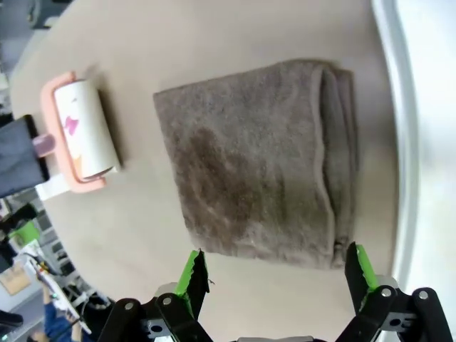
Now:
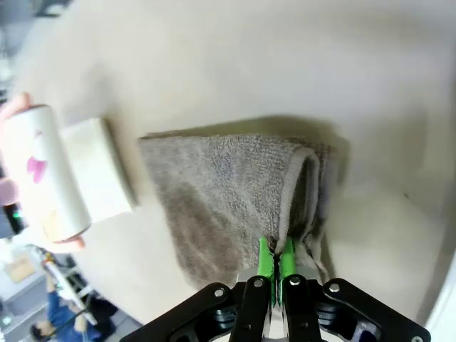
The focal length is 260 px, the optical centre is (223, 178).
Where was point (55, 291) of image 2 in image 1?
[51, 302]
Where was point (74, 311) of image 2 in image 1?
[70, 320]
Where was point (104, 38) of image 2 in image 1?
[98, 22]
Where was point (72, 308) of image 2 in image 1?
[68, 318]
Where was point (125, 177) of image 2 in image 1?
[113, 143]
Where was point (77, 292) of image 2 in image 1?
[72, 301]
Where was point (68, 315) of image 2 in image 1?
[63, 326]
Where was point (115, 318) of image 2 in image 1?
hidden
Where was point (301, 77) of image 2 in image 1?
[247, 25]
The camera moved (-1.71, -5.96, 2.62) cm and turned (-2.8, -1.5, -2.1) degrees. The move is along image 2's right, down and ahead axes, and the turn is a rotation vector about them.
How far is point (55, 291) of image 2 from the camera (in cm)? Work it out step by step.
Same point in image 1: (51, 302)
Lens distortion: too large to triangulate
Depth ~ 206.2 cm
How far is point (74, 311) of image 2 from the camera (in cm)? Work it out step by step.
Same point in image 1: (70, 320)
Lens distortion: too large to triangulate
Depth ~ 187.3 cm
